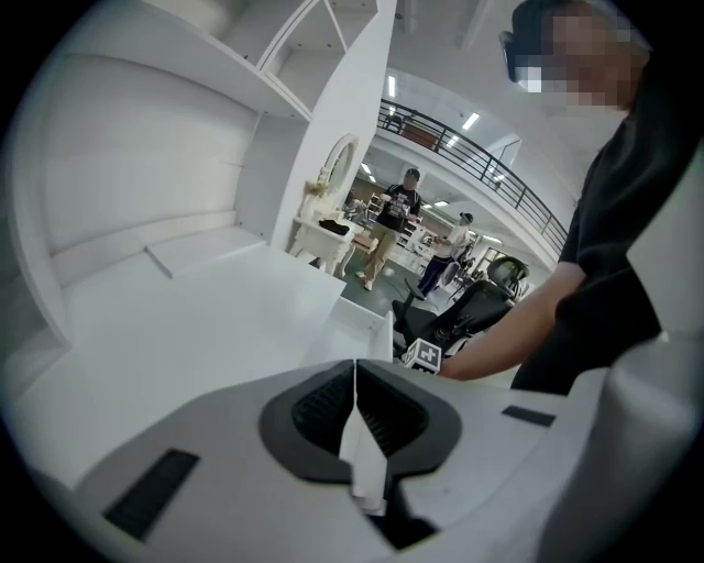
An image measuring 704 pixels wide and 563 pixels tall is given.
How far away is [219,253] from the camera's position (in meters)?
0.443

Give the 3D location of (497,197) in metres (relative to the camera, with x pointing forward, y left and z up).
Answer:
(2.991, -3.512, 2.053)

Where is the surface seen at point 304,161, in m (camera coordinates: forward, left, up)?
(0.904, 0.311, 0.778)

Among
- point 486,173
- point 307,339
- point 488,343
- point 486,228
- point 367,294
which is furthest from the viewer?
point 486,228

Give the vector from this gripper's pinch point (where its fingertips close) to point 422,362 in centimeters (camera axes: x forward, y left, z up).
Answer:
(21.7, -14.6, -12.3)

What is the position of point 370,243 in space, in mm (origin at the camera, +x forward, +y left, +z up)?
(1723, -186, 408)

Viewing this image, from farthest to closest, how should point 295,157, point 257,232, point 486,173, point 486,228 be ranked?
point 486,228, point 486,173, point 257,232, point 295,157

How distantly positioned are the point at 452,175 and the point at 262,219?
430.6cm

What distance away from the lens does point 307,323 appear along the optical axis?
41.5 centimetres

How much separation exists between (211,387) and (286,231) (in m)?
1.184

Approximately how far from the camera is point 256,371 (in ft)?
0.853

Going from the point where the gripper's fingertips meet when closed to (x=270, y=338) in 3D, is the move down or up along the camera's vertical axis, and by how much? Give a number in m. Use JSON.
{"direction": "down", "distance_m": 0.070}

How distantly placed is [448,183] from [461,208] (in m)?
1.280

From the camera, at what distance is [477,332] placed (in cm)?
94.2

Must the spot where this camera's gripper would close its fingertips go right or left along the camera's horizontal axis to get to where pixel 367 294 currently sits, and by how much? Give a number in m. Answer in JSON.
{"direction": "right", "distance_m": 0.213}

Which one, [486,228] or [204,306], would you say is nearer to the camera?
[204,306]

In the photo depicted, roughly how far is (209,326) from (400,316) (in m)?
1.136

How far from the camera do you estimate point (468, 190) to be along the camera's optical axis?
3178mm

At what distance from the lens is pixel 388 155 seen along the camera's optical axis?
3751mm

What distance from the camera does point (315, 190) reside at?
3.696 feet

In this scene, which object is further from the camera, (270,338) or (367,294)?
(367,294)

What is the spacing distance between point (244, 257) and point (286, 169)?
0.353 meters

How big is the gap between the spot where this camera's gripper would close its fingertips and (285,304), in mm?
379

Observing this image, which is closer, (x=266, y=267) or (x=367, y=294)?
(x=266, y=267)

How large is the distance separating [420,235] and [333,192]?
2955 mm

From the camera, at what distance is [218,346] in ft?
0.835

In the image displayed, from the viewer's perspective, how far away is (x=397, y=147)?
3.121m
